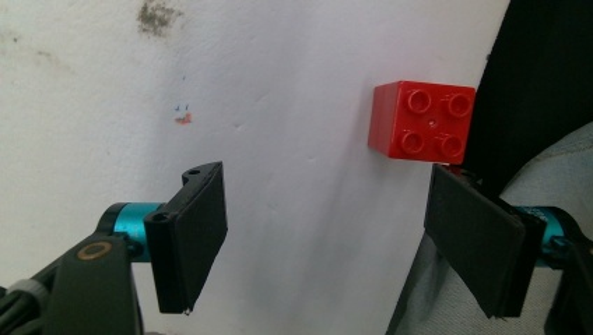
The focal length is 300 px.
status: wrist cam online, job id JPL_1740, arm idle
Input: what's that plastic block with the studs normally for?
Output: Building toy structures
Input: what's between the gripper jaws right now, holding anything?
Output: Nothing, it's open and empty
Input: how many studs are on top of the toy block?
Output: There are four studs on top.
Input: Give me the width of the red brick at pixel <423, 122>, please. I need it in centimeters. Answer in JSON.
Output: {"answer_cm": 3.0}
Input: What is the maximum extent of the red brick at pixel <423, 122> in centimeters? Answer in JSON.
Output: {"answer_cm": 4.5}
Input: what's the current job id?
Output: JPL_1740
